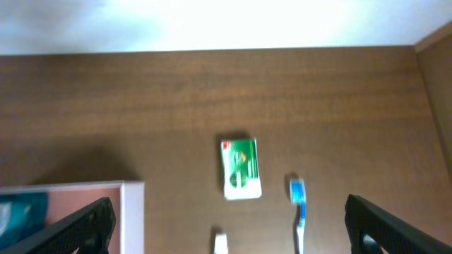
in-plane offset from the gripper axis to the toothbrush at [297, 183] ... right: 11.9 centimeters; down: 17.0 centimeters
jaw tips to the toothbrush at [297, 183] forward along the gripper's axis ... 23.2 centimeters
